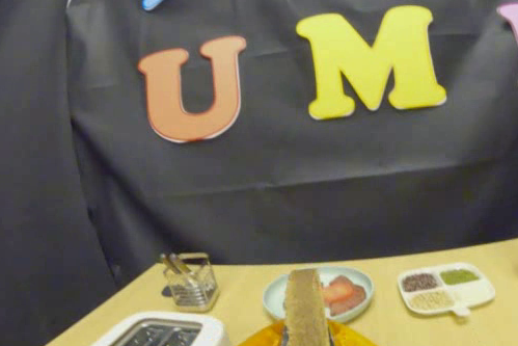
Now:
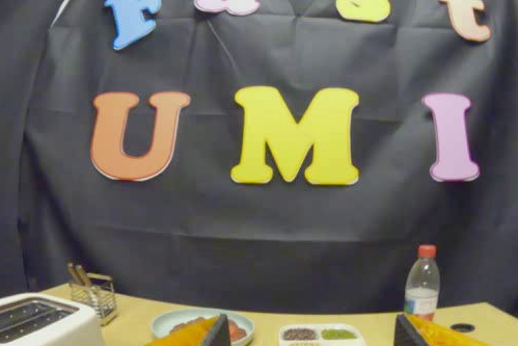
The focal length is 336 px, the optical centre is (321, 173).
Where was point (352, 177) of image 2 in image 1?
[440, 96]
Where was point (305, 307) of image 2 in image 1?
[413, 243]
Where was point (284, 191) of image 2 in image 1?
[371, 121]
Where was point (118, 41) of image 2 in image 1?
[148, 0]
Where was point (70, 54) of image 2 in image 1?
[97, 28]
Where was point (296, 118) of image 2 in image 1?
[368, 42]
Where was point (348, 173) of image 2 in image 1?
[435, 92]
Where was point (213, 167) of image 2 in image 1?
[288, 108]
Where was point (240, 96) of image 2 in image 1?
[301, 27]
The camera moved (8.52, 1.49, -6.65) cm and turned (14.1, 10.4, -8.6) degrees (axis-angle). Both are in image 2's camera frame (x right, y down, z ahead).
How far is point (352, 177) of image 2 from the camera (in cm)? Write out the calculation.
Same point in image 1: (440, 96)
Lens distortion: too large to triangulate
Estimated depth ≈ 92.7 cm
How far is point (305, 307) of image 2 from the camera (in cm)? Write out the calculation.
Same point in image 1: (413, 243)
Lens distortion: too large to triangulate
Estimated depth ≈ 85.6 cm
